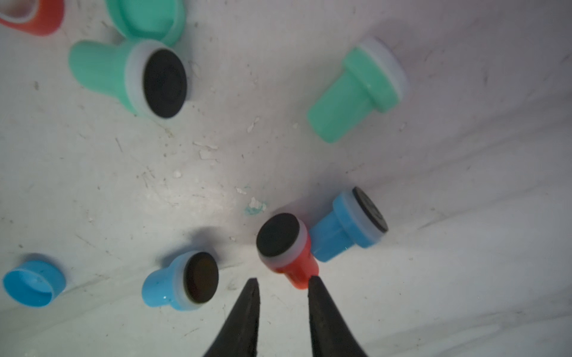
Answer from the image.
- left-right and up-down from the gripper's centerline to the blue stamp at [350, 228]: Right: 29 millimetres and up: 29 millimetres
- fingertip plane to the red stamp at [286, 247]: 6 millimetres
- the blue stamp at [350, 228] forward separation from the jaw tips along the approach axis: 6 millimetres
- the red stamp at [286, 247] left/right from fingers: Right: 1 millimetre
